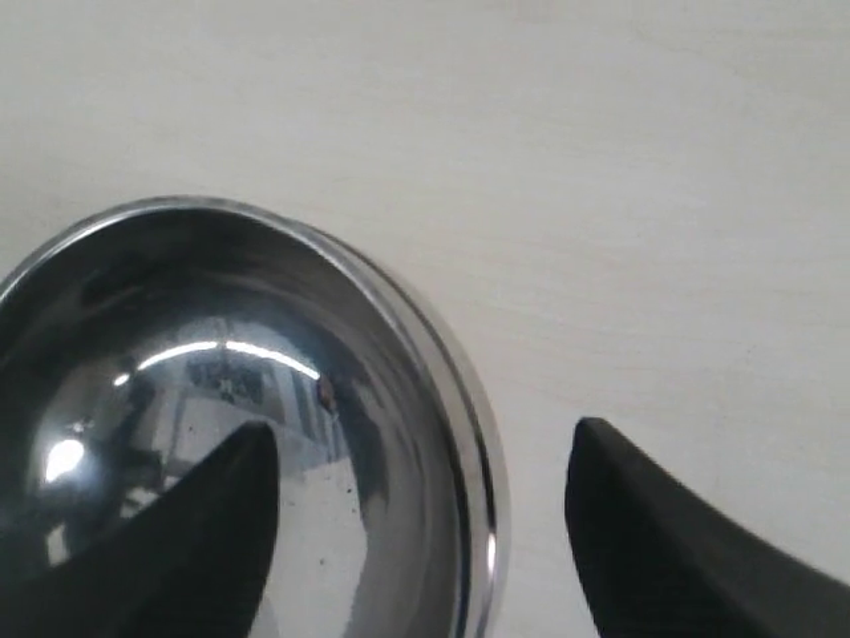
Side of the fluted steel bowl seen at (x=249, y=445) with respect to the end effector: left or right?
Left
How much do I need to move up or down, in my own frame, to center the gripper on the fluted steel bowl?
Up: 0.013 meters
